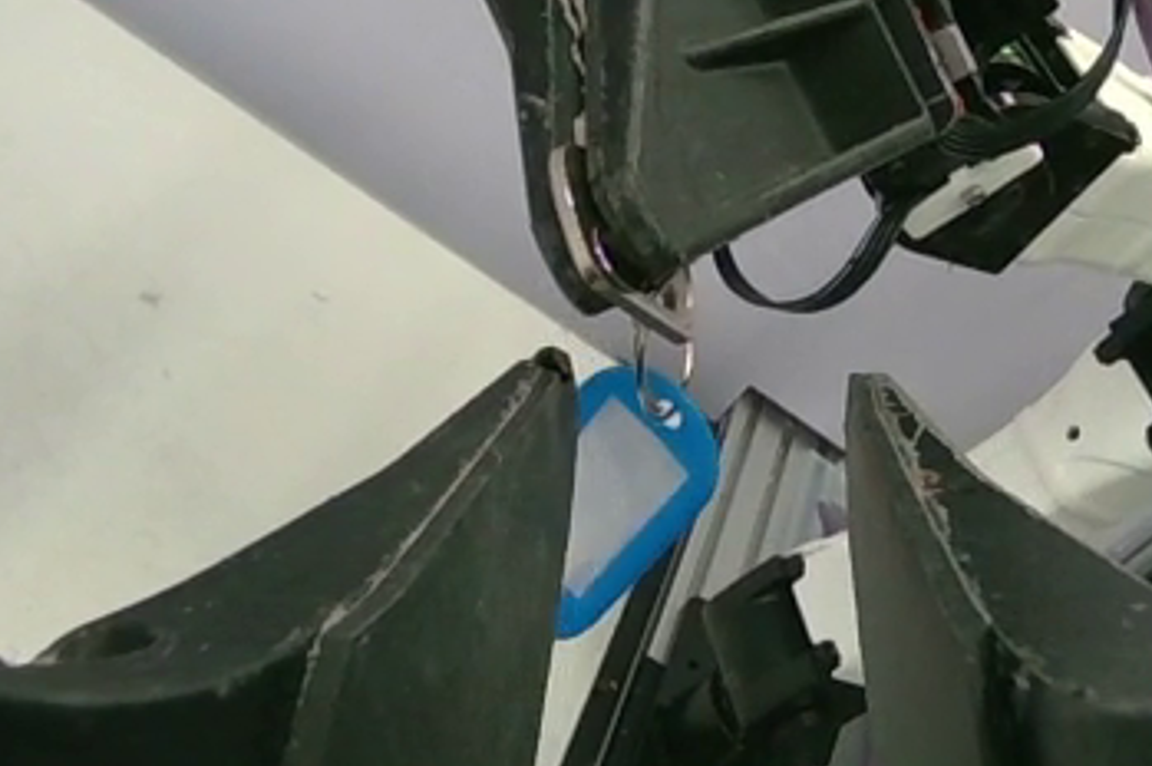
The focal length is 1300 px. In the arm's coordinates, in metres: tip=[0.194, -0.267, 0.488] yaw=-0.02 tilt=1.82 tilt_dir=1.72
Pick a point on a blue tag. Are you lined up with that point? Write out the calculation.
Blue tag: pixel (645, 450)
Going straight down, the gripper lands at: (633, 475)
Gap right in the image ≈ 0.001 m
Gap up in the image ≈ 0.004 m
Image right, in the arm's axes = (cos(yaw), sin(yaw)) = (cos(-0.02), sin(-0.02)) = (1.000, -0.020)
Image up, in the arm's axes = (-sin(yaw), cos(yaw)) = (0.020, 1.000)
Move = gap right * image right + gap up * image up = 0.001 * (1.000, -0.020) + 0.004 * (0.020, 1.000) = (0.001, 0.004) m
Goal = tip + move = (0.194, -0.267) + (0.001, 0.004) = (0.195, -0.263) m
Length of the move = sqrt(0.001^2 + 0.004^2) = 0.004 m
Lined up (within 0.02 m)? 0.004 < 0.02, so yes
